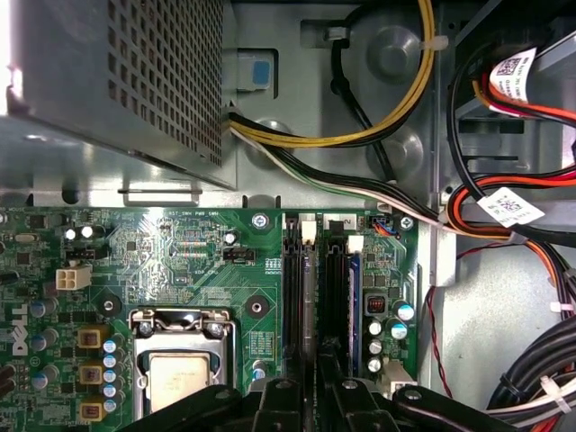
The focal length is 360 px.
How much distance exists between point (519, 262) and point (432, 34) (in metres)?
0.135

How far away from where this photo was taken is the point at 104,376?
0.566ft

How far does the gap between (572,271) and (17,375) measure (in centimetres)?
26.4

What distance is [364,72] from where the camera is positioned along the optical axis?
18.5 centimetres

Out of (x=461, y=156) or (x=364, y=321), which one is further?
(x=364, y=321)

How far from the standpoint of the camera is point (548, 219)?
0.103 metres

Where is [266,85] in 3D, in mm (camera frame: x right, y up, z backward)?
(-10, 71, -187)

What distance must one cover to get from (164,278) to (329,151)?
0.106 m

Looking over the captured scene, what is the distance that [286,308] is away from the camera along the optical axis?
0.514 feet

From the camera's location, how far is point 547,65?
0.114 m

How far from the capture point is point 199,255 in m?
0.179

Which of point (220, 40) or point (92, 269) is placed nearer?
point (220, 40)

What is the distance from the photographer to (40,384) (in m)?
0.172

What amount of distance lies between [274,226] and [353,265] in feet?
0.141

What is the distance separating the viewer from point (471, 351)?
193mm

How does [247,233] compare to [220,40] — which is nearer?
[220,40]

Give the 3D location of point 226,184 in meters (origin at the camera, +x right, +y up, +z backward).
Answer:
(-0.028, 0.016, -0.164)

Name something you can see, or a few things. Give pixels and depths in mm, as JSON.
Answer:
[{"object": "blue-edged strip", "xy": [355, 297], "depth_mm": 162}, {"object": "power supply box", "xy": [117, 81], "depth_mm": 58}, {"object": "processor socket", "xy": [180, 369], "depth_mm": 174}]
